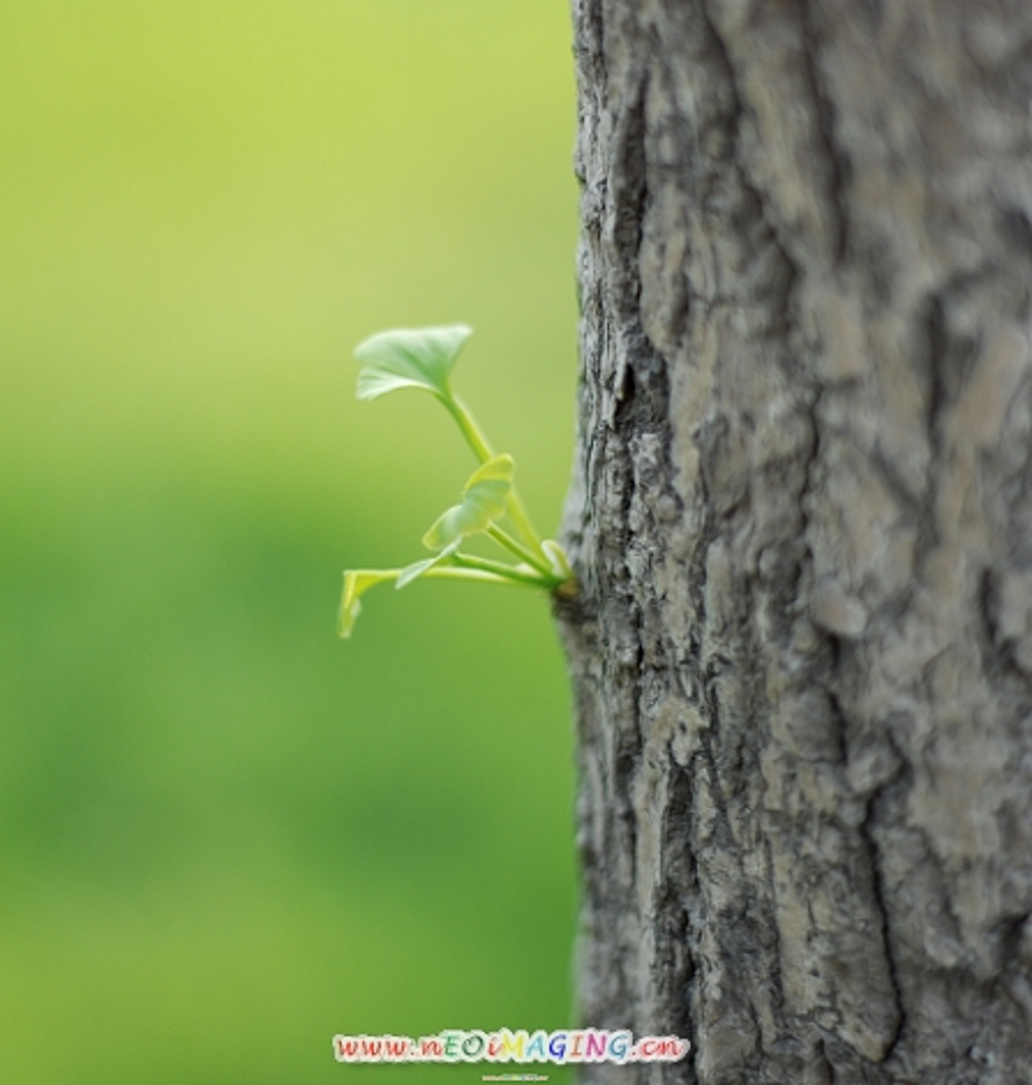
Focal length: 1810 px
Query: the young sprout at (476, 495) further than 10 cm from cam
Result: Yes
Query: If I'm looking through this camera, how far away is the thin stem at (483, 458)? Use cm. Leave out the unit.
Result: 36.6
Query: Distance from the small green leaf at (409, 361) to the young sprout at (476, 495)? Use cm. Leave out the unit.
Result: 4.3
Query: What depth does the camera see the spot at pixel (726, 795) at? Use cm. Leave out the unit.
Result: 32.4
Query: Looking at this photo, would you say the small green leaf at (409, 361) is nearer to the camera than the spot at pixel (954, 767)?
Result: No
